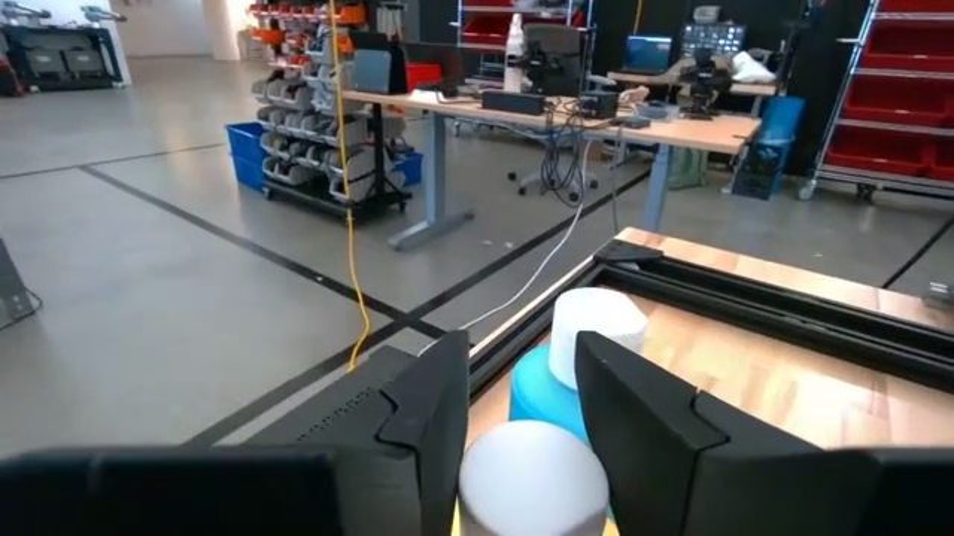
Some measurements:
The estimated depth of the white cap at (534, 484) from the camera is 8 cm.
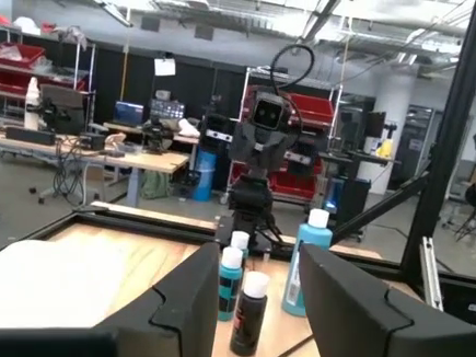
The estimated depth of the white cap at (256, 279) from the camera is 42 cm.
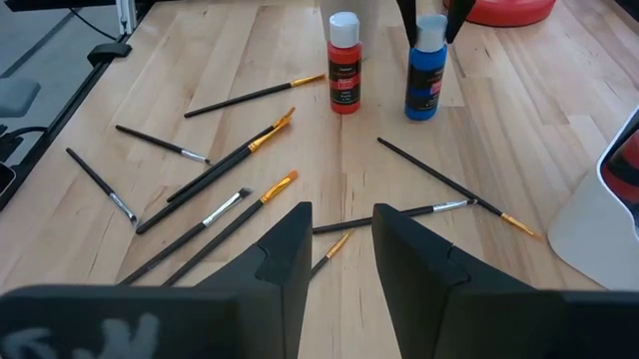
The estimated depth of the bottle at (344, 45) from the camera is 30 cm.
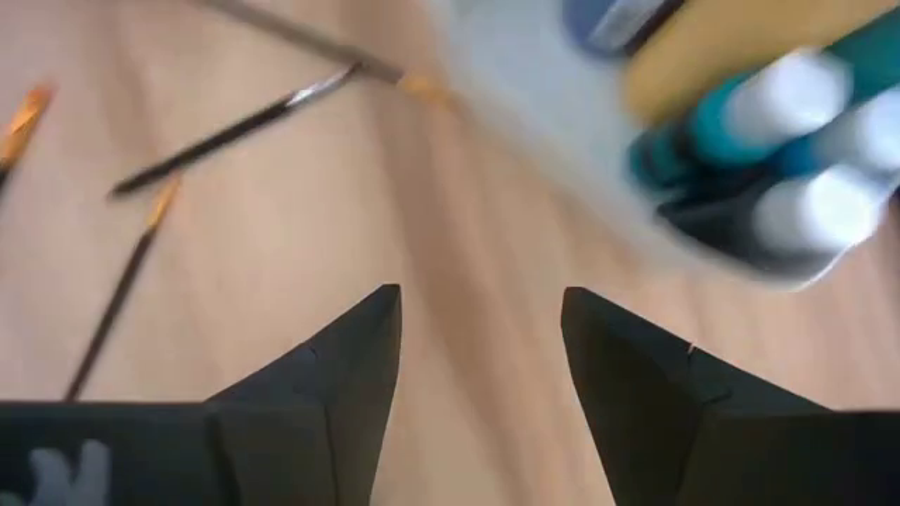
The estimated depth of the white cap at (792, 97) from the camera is 15 cm.
